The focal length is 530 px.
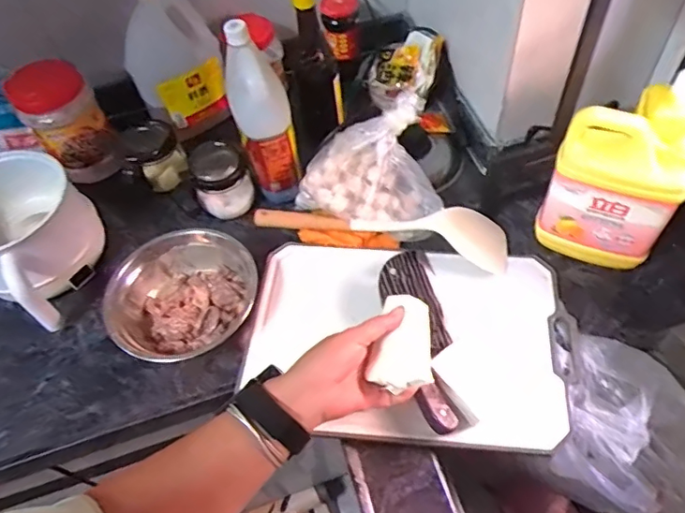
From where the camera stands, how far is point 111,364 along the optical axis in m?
0.654

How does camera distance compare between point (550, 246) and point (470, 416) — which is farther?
point (550, 246)

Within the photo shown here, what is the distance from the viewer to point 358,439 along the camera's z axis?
0.592 metres

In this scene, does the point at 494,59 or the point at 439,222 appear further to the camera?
the point at 494,59

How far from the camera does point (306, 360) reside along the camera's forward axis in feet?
1.459

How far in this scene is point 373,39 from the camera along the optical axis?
898 mm

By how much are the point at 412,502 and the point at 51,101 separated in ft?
2.200

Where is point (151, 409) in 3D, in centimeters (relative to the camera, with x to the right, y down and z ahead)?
(-22.1, 17.8, 63.4)

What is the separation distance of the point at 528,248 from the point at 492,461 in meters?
0.281

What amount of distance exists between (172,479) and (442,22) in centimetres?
85.0

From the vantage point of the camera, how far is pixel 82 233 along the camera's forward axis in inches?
27.69

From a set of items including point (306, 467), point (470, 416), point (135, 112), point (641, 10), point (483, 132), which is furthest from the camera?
point (306, 467)

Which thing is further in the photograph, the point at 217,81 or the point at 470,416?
the point at 217,81

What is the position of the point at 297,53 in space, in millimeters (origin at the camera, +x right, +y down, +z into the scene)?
(-61, -278, 734)

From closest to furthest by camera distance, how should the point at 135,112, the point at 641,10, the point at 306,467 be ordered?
the point at 641,10 → the point at 135,112 → the point at 306,467

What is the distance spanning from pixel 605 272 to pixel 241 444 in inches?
20.49

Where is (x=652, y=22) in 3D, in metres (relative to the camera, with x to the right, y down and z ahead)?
(0.399, -0.301, 0.665)

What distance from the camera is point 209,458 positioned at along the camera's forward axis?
0.405m

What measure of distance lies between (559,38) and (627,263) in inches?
11.61

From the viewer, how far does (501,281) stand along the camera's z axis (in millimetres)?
685

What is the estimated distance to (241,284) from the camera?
2.271ft

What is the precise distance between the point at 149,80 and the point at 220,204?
0.996ft

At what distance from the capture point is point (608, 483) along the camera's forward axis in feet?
1.877
